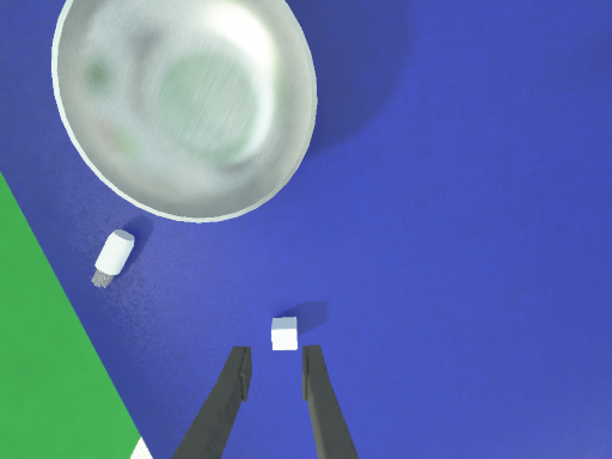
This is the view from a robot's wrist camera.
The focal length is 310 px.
Question: Report the distance the plug near <112, 257> lies ahead of the fingertips along the gripper's heading. Measure in centimetres.
Answer: approx. 11.2 centimetres

Question: Report the distance the bowl near <187, 101> lies ahead of the fingertips along the gripper's heading. Measure in centimetres.
Answer: approx. 11.9 centimetres

Question: Report the distance the block near <285, 334> lies ahead of the fingertips along the gripper's heading. Measure in centimetres.
Answer: approx. 11.0 centimetres

Question: Report the distance the spot at <418, 132> lies ahead of the fingertips along the gripper's heading. Measure in centimetres.
Answer: approx. 12.5 centimetres

Question: Report the distance the spot at <147, 109> lies ahead of the fingertips along the gripper's heading. Measure in centimetres.
Answer: approx. 11.9 centimetres

